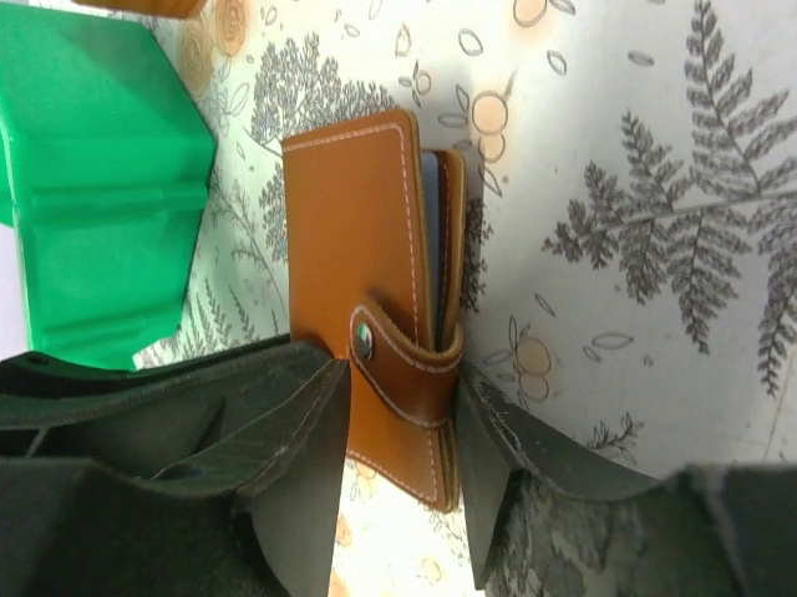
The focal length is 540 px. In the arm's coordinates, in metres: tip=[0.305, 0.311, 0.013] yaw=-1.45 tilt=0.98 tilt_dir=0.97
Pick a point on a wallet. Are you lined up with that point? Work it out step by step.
Wallet: at (375, 192)
Spot straight below the gripper: (401, 370)
Offset right in the image: about -0.007 m
Offset up in the image: about 0.049 m
Image right, in the arm's axes = (cos(yaw), sin(yaw)) = (cos(-1.45), sin(-1.45)) = (0.121, -0.993)
Image up, in the arm's axes = (-sin(yaw), cos(yaw)) = (0.993, 0.121)
Move = offset right * image right + offset up * image up = -0.007 * (0.121, -0.993) + 0.049 * (0.993, 0.121) = (0.048, 0.013) m
New position = tip + move = (0.305, 0.311) + (0.048, 0.013) = (0.353, 0.324) m
Distance to move = sqrt(0.048^2 + 0.013^2) = 0.050 m
Lined up (within 0.02 m)? 0.050 >= 0.02, so no
